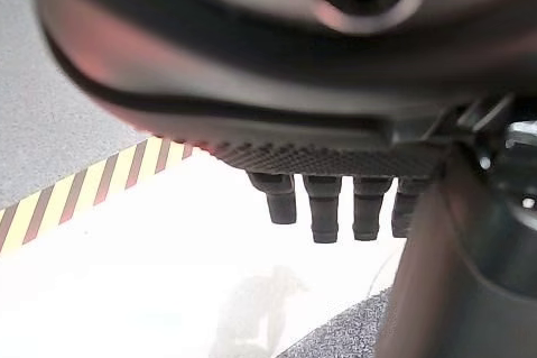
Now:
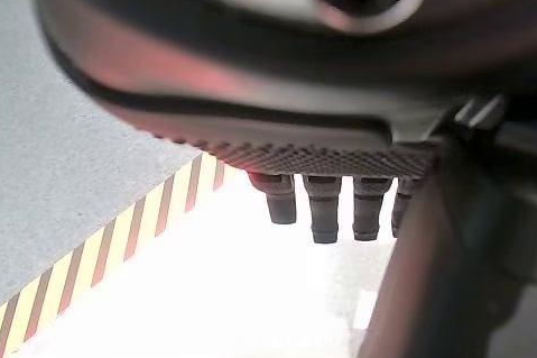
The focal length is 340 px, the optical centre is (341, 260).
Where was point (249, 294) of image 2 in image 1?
[82, 327]
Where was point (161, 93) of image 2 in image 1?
on the gripper
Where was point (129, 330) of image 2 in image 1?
out of view
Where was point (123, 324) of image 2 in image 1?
out of view
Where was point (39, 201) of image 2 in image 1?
out of view
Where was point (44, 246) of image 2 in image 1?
out of view
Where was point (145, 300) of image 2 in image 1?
out of view
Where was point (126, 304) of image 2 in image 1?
out of view
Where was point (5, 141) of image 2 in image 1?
out of view
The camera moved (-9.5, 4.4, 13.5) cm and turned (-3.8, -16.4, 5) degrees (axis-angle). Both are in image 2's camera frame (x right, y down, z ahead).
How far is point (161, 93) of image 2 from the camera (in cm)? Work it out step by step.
Match in image 1: it moves with the camera, so can't triangulate
Depth by eye ≈ 5.5 cm
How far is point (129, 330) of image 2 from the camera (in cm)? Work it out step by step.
Match in image 1: out of view, so can't triangulate
Depth by eye ≈ 50.3 cm
